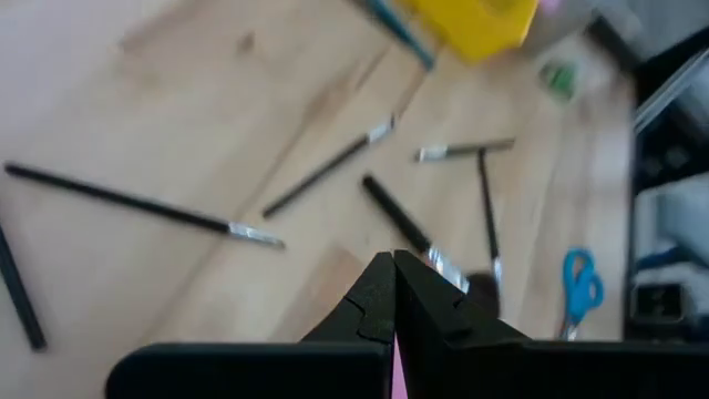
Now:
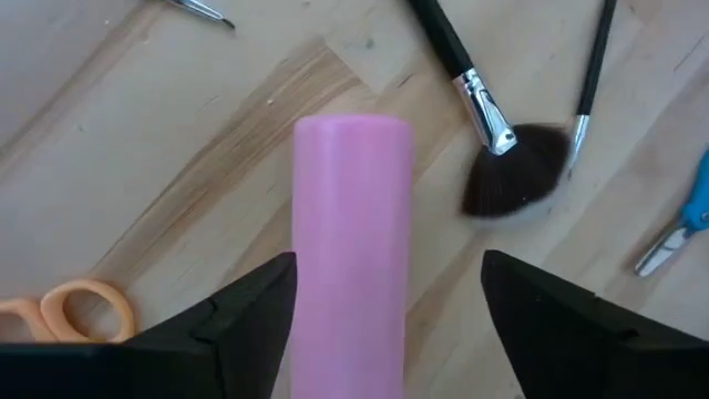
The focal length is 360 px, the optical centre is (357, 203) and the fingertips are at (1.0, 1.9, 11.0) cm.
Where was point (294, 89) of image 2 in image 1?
[330, 279]
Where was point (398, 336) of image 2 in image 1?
out of view
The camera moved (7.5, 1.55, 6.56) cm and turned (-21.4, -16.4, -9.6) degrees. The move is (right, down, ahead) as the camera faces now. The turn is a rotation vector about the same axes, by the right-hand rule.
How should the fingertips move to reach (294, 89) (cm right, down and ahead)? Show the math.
Same point in image 1: (330, 279)
Lens distortion: small
Corrected for the turn = (330, 279) rotated by (21.4, 16.4, 9.6) degrees = (434, 146)
Shift in x = 434 - 294 = 140 px
Pixels from centre = 434 - 357 = 77 px
Depth = (focal length * move right - pixels from centre * move ahead) / shift = (360 * 7.5 - 77 * 6.56) / 140 = (2700 - 505.12) / 140 = 2194.88 / 140 = 15.7 cm
Right of the camera = (x - centre x) * depth / focal length = (294 - 357) * 15.7 / 360 = -2.7 cm
Down from the camera = (y - centre y) * depth / focal length = (89 - 203) * 15.7 / 360 = -5.0 cm
From the fingertips = (right, down, depth) - fingertips = (-2.7, -5.0, 15.7) - (1.0, 1.9, 11.0) = (-3.7, -6.9, 4.7) cm
Between the fingers? no
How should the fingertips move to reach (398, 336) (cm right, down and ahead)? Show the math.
Same point in image 1: out of view, so can't triangulate
Depth by eye ~ 13.5 cm
Right of the camera = (x - centre x) * depth / focal length = (398 - 357) * 13.5 / 360 = 1.5 cm
Down from the camera = (y - centre y) * depth / focal length = (336 - 203) * 13.5 / 360 = 5.0 cm
From the fingertips = (right, down, depth) - fingertips = (1.5, 5.0, 13.5) - (1.0, 1.9, 11.0) = (0.5, 3.1, 2.5) cm
Between the fingers? no
